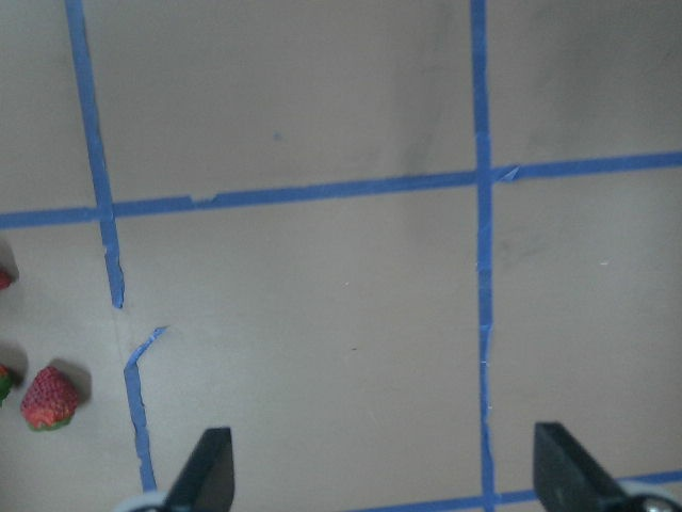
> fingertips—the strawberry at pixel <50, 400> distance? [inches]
9.6 inches.
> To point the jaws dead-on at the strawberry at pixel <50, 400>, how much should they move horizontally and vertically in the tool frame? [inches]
7.7 inches to the left / 1.8 inches down.
